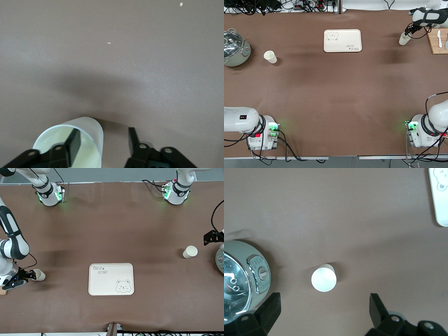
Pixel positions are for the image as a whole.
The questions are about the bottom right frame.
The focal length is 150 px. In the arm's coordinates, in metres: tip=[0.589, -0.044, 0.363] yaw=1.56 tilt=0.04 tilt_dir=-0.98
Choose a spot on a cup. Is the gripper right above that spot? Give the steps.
Cup: at (324, 279)
Spot straight below the gripper: (335, 250)
Offset right in the picture ≈ -0.032 m
Offset up in the picture ≈ -0.075 m
Picture right, in the arm's axes = (cos(yaw), sin(yaw)) = (cos(1.56), sin(1.56)) = (0.011, 1.000)
Picture up, in the arm's axes = (-sin(yaw), cos(yaw)) = (-1.000, 0.011)
Move = offset right · picture right + offset up · picture up = -0.032 · (0.011, 1.000) + (-0.075) · (-1.000, 0.011) = (0.075, -0.033) m
Target = tip + move = (0.589, -0.044) + (0.075, -0.033) = (0.664, -0.077) m
Length of the move = √(0.075² + (-0.033)²) = 0.082 m
Lined up (within 0.02 m)? 0.082 ≥ 0.02, so no
